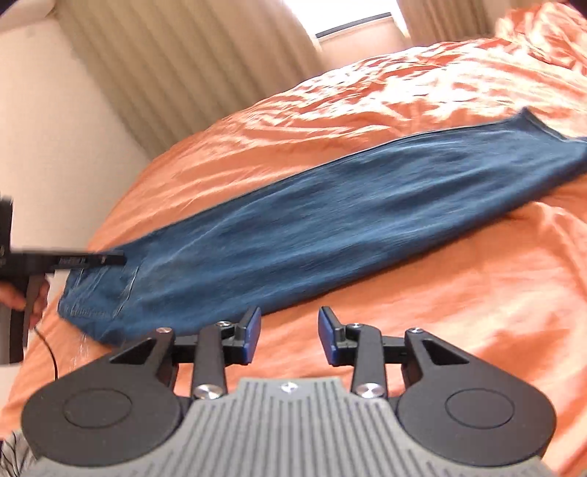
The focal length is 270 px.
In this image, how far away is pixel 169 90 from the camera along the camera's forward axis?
4.884 ft

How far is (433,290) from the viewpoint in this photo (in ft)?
0.618

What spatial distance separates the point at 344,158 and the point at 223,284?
0.234 metres

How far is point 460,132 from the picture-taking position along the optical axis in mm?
301

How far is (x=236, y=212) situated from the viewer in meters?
0.394

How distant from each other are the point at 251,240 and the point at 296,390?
0.281 meters

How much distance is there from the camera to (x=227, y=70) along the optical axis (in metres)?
1.399

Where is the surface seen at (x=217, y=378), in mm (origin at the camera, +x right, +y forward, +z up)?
(-19, 62, -33)

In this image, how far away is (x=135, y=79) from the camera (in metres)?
1.410

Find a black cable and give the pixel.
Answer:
(51, 352)

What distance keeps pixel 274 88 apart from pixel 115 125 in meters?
1.176

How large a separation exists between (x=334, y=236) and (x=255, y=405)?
244 millimetres

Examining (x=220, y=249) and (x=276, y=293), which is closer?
(x=276, y=293)

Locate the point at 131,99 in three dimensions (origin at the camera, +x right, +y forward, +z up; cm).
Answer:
(-115.4, 150.5, 105.7)

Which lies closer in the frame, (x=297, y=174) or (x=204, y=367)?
(x=204, y=367)

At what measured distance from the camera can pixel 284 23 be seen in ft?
3.871

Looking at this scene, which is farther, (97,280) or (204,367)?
(97,280)

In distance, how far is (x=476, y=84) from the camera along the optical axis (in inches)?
15.38
